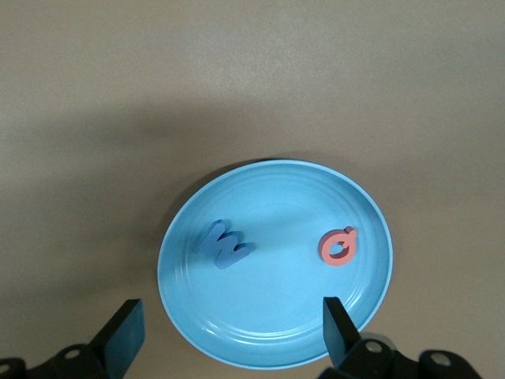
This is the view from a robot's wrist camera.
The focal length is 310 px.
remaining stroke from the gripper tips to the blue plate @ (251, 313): 11.5 cm
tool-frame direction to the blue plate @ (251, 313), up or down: down
